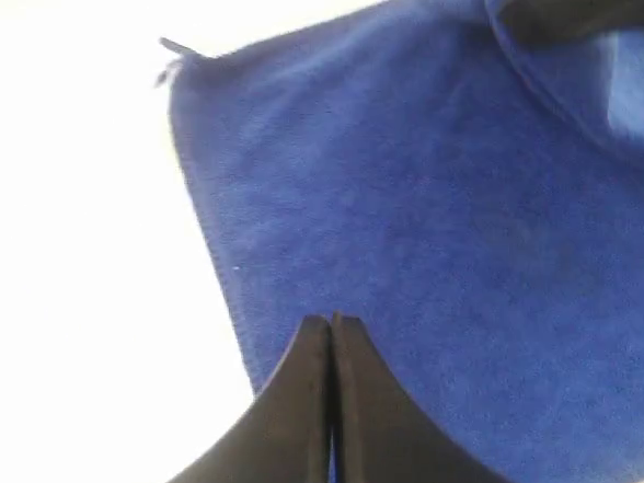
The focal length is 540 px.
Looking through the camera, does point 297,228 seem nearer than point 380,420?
No

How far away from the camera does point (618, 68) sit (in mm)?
302

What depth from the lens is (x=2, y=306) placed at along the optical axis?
11.39 inches

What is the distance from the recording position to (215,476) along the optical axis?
6.4 cm

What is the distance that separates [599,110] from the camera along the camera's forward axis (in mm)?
299

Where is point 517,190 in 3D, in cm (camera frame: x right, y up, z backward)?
(10.8, 2.9, -29.8)

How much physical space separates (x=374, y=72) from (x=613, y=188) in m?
0.151

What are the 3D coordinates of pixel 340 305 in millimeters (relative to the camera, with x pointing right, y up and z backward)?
(9, -32, -277)

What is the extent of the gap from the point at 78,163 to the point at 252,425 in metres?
0.283

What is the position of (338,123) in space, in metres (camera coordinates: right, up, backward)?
(0.010, 0.071, -0.318)

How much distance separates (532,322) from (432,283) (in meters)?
0.053

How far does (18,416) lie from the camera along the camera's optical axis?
27.0 centimetres

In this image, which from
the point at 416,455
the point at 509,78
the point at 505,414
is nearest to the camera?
the point at 416,455

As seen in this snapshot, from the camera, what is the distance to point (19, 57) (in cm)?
34.4

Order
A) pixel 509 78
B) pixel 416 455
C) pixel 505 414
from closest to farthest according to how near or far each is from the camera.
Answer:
1. pixel 416 455
2. pixel 505 414
3. pixel 509 78

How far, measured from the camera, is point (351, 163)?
307 millimetres

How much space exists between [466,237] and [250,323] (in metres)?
0.122

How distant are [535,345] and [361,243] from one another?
0.099 m

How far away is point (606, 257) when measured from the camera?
28.6 centimetres

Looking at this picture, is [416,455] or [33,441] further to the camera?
[33,441]

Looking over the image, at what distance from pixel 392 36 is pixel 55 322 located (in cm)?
25.7

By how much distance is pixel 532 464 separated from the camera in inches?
9.94
